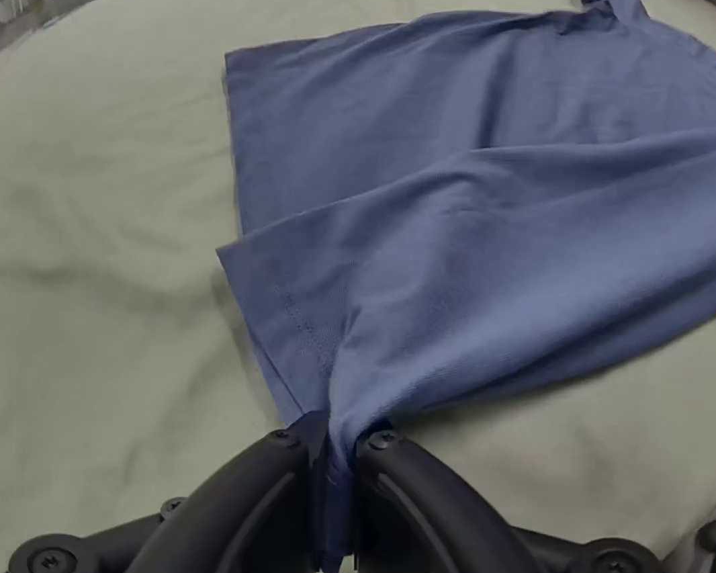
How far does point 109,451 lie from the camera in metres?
0.128

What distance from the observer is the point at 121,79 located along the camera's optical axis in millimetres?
305

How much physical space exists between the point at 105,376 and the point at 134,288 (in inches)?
1.86

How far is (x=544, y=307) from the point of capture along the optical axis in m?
0.141

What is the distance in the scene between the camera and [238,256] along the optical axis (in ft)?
0.550

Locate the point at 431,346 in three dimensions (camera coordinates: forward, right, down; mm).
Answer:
(139, 27, 22)

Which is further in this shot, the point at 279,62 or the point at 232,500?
the point at 279,62

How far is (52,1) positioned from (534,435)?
7.147 metres

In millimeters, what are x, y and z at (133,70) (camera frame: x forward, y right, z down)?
(313, -238, -226)

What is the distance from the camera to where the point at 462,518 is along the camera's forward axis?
0.068m

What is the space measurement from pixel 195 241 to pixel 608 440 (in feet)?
0.698

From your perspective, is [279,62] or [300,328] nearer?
[300,328]

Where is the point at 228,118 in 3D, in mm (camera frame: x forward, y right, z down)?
(242, -92, -118)

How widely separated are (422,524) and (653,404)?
0.433ft

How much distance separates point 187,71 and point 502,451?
37.4 centimetres

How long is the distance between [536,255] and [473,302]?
41 mm

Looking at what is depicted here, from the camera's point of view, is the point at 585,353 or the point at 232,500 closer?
the point at 232,500

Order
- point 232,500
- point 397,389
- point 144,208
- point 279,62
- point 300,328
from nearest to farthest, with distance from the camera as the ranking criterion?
point 232,500 < point 397,389 < point 300,328 < point 144,208 < point 279,62

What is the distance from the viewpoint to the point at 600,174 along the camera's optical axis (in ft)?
0.592

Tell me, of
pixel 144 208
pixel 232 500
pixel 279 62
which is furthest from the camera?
pixel 279 62

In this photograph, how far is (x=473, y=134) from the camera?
0.202m

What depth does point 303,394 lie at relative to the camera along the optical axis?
140 mm

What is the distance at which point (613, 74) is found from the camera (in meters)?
0.244
